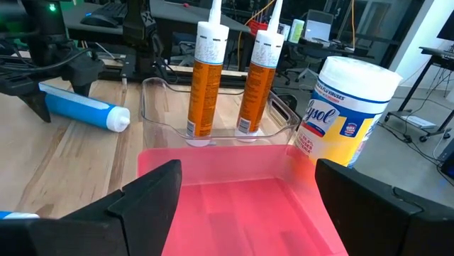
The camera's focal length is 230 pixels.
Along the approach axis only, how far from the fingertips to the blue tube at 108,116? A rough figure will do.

11 in.

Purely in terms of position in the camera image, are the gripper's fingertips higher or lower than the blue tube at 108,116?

Lower.

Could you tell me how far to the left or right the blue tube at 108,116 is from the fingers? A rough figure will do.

Left 9 in.

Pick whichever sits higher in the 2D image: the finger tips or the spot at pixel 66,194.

The finger tips.

